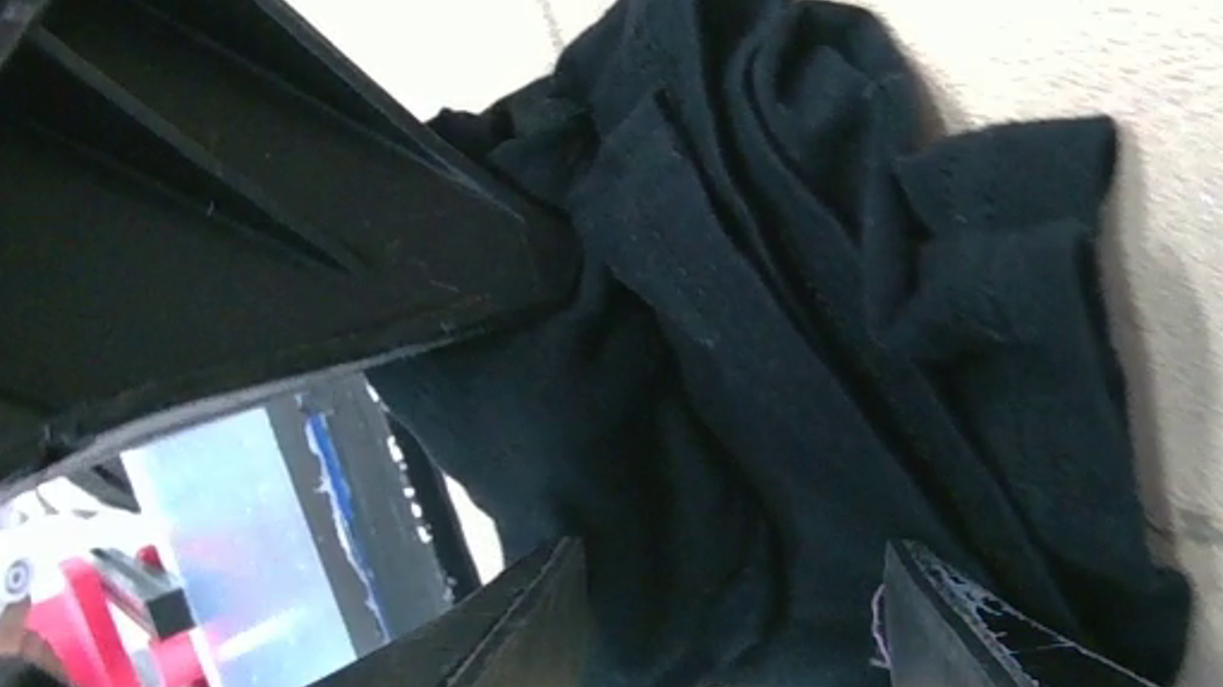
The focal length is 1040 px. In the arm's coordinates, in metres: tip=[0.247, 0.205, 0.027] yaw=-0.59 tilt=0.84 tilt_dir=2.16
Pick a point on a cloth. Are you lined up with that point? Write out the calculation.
Cloth: pixel (814, 384)
Spot straight below the gripper: (800, 515)
Error right in the image ≈ 0.005 m
Error up in the image ≈ 0.026 m
Image right, in the arm's axes = (cos(yaw), sin(yaw)) = (cos(-0.59), sin(-0.59)) = (0.831, -0.556)
Image up, in the arm's axes = (-sin(yaw), cos(yaw)) = (0.556, 0.831)
Move = error right · image right + error up · image up = 0.005 · (0.831, -0.556) + 0.026 · (0.556, 0.831) = (0.019, 0.019) m
Target = tip + move = (0.247, 0.205) + (0.019, 0.019) = (0.266, 0.224) m
Distance to move = √(0.019² + 0.019²) = 0.027 m
Lined up (within 0.02 m)? 0.027 ≥ 0.02, so no
